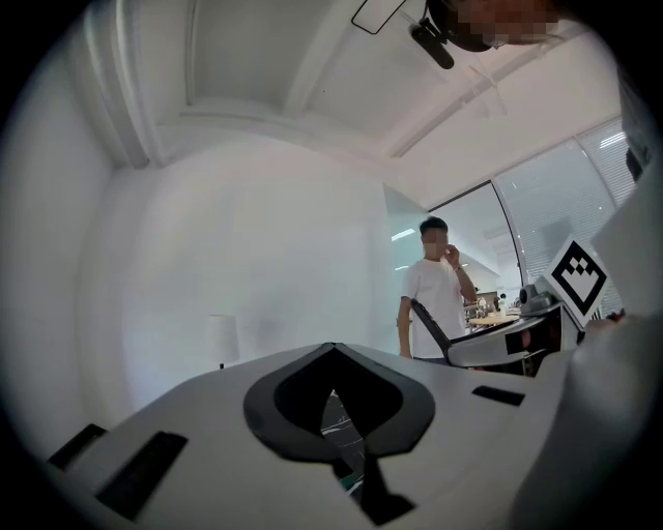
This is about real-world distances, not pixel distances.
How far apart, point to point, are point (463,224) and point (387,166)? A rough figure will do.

Best guess: 1.9 meters.

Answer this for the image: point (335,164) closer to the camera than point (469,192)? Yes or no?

Yes.

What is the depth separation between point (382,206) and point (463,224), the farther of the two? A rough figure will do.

by 1.0 meters

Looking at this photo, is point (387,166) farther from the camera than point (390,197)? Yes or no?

Yes.

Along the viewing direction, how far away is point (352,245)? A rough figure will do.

I'd say 1.2 meters.

